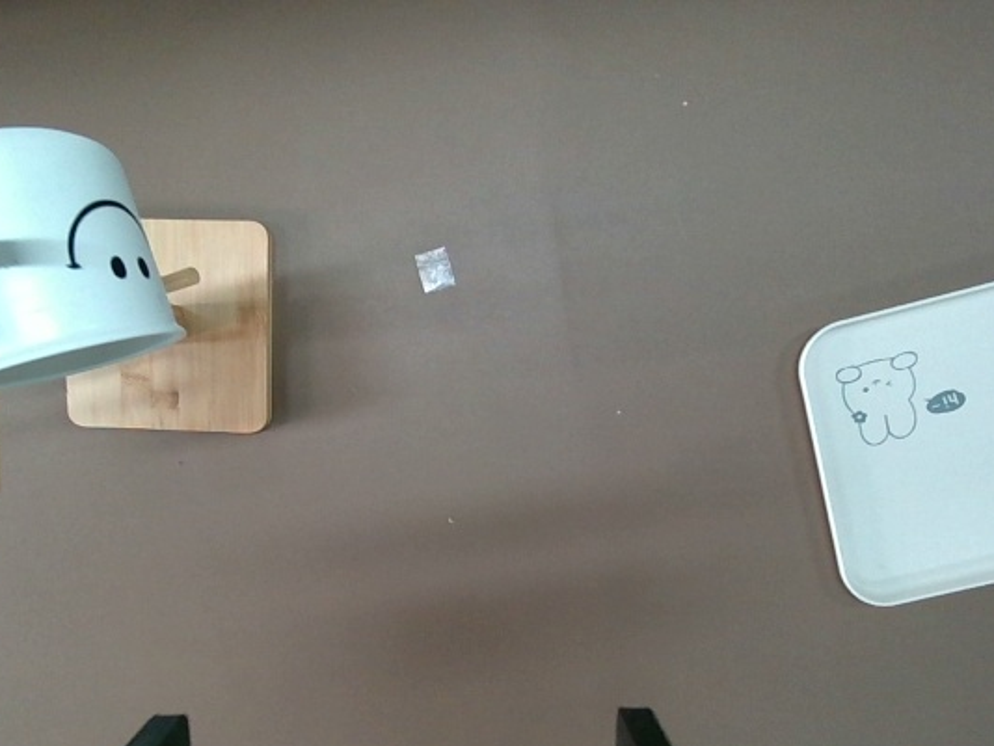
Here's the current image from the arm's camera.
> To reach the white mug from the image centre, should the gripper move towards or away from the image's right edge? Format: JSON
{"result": "away from"}
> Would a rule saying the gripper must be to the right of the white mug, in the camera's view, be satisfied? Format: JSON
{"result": "yes"}
